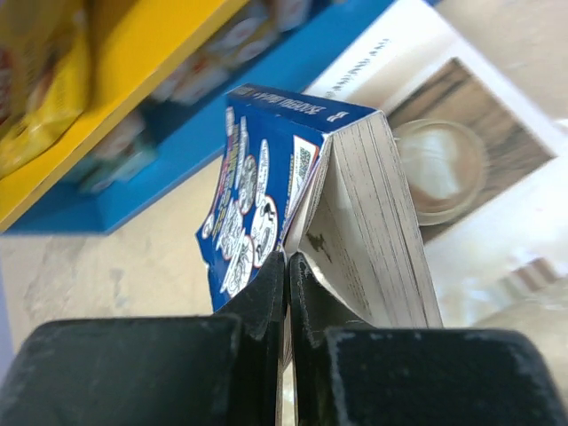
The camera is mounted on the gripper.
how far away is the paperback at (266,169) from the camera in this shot approx. 17.7 centimetres
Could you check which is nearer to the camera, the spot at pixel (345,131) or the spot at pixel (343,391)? the spot at pixel (343,391)
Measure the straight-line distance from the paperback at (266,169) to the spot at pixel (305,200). approx. 4.9 centimetres
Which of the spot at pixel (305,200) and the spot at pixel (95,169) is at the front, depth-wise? the spot at pixel (305,200)
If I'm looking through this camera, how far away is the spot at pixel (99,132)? approx. 28.7 centimetres
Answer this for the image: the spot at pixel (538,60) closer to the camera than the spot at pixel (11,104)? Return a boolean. true
